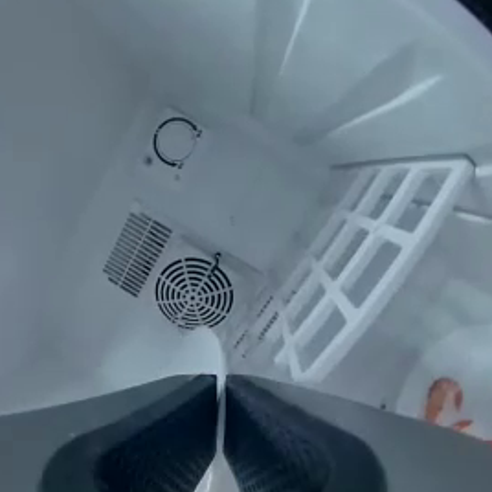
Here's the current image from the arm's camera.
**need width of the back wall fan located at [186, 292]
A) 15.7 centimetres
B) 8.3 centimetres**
B

